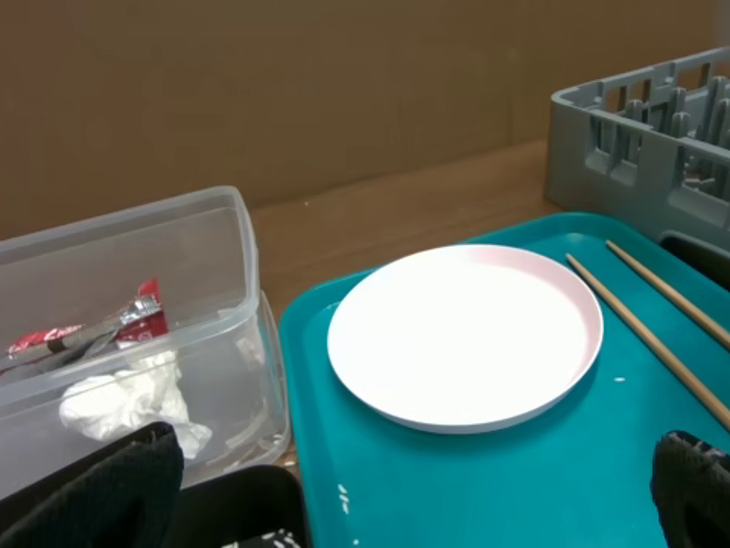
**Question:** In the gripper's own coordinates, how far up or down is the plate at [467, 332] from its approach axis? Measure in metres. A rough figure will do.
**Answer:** 0.12 metres down

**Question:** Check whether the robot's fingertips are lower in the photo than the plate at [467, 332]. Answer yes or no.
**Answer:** yes

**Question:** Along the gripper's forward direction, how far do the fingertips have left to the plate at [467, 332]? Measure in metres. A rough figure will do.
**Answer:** approximately 0.23 metres

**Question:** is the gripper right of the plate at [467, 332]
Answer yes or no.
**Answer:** no

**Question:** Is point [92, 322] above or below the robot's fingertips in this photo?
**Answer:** above

